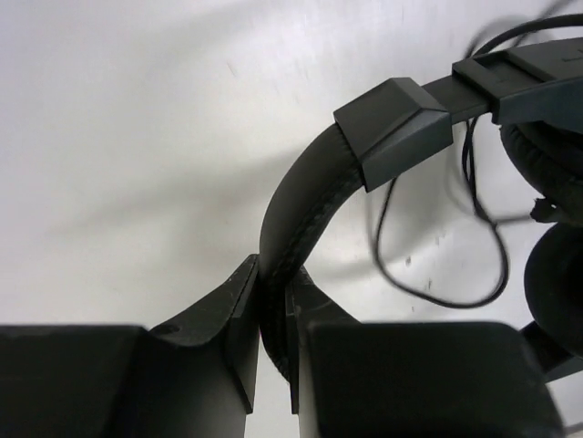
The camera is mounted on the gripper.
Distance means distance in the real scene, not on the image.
Judging from the image, how far is point column 301, row 42 from point column 501, row 61?
14.3 cm.
Given point column 501, row 61 and point column 19, row 209, return the one closer to the camera.
Point column 501, row 61.
Point column 450, row 121 and point column 7, row 269: how much farther off is the second one?
15.2 cm.
Length of the straight line joining point column 33, row 255 and point column 7, row 269?
2.1 cm.
what is distance between point column 450, row 121 and point column 19, row 209
26.7 cm.
Say whether point column 301, row 42 is located less than 10 cm from the camera that shot this. Write 1 for yes and 0 for no.
0
Quick one: depth of point column 33, row 255?
24.5 cm.
From the camera, how far is point column 368, row 45?
22.9 cm.
